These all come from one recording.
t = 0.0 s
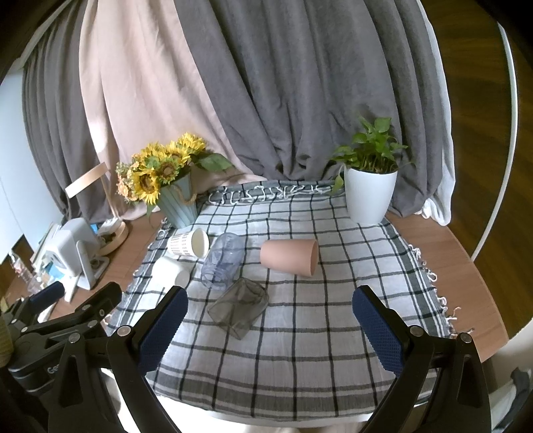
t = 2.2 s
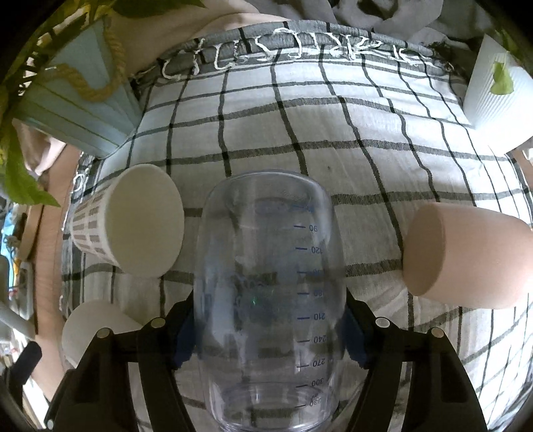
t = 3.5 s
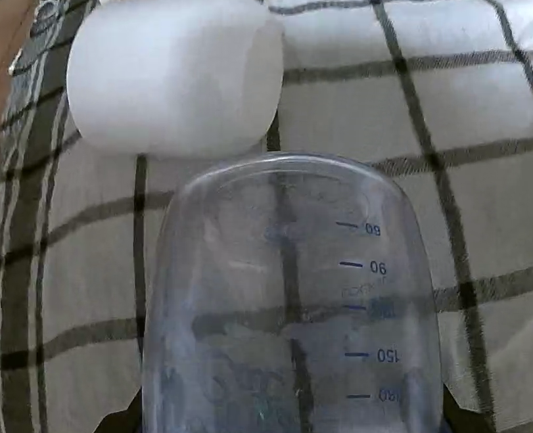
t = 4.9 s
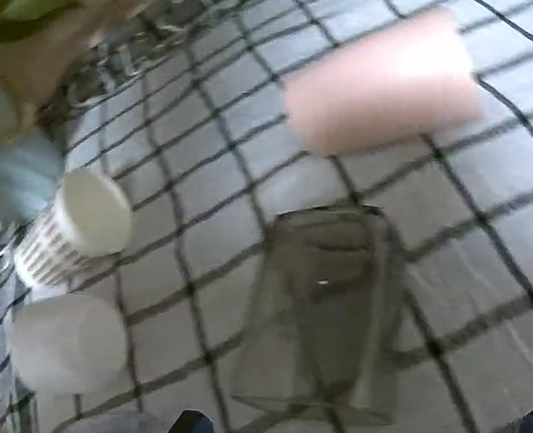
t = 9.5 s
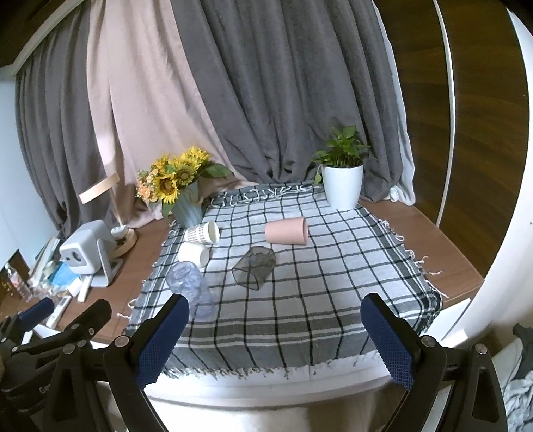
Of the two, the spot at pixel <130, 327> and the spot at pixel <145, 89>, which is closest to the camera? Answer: the spot at pixel <130, 327>
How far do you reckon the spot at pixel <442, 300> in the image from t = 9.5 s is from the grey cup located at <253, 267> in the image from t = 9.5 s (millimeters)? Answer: 457mm
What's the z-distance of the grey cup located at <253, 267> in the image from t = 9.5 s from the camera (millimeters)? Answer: 525mm
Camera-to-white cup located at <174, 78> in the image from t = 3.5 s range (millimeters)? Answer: 122mm
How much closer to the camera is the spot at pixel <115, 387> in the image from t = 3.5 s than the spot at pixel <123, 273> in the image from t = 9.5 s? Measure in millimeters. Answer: 448mm
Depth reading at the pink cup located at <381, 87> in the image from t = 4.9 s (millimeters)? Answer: 236mm
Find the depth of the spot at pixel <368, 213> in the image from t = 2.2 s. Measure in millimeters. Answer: 136mm
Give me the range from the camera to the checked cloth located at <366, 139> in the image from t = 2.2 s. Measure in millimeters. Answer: 155mm
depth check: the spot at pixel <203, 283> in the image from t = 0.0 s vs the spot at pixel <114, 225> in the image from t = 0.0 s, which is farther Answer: the spot at pixel <114, 225> in the image from t = 0.0 s
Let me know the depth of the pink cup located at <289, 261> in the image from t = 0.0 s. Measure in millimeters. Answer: 379mm
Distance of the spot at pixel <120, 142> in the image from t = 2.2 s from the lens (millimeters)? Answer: 191mm
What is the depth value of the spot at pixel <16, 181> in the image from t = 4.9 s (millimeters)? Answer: 427mm
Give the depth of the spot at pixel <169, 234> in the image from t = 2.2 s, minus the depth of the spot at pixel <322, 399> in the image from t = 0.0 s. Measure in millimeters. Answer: -72mm
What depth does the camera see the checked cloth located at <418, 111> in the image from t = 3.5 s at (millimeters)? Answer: 153mm
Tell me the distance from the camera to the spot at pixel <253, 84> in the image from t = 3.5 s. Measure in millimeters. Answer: 133mm
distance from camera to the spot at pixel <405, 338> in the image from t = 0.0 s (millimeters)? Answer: 59mm
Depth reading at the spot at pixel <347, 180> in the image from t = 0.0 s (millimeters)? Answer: 458mm
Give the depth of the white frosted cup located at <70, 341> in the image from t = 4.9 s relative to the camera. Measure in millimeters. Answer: 251mm
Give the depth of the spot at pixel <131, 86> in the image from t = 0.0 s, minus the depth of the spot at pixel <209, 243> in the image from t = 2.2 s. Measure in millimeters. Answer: 332mm
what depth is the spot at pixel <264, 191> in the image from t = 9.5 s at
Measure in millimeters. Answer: 852mm
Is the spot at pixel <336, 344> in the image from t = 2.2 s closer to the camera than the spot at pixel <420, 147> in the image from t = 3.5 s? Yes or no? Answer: yes
